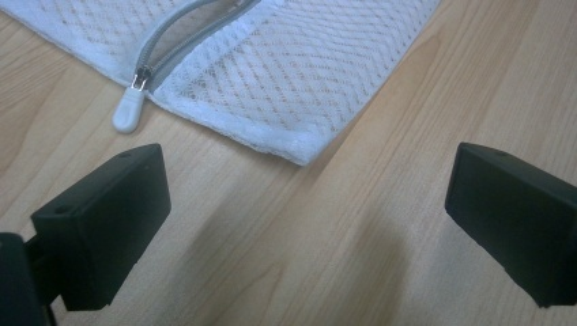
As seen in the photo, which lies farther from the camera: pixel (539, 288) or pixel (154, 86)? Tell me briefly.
From the camera's viewpoint, the farther of pixel (539, 288) and pixel (154, 86) is pixel (154, 86).
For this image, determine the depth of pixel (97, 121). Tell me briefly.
Pixel (97, 121) sits 129 millimeters from the camera.
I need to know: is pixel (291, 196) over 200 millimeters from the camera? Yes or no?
No
